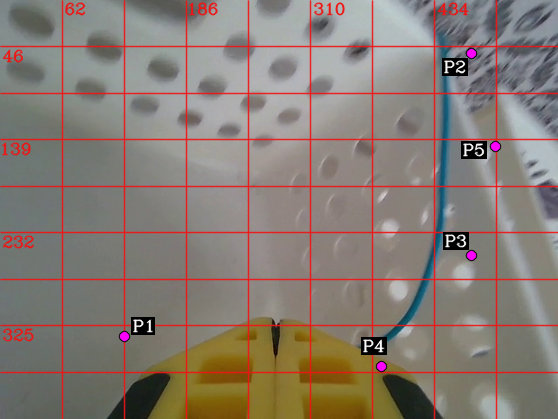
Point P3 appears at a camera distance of 80mm.
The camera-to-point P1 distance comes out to 91mm.
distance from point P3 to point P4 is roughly 35mm
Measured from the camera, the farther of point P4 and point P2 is point P2.
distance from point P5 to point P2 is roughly 81mm
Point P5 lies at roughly 125mm from the camera.
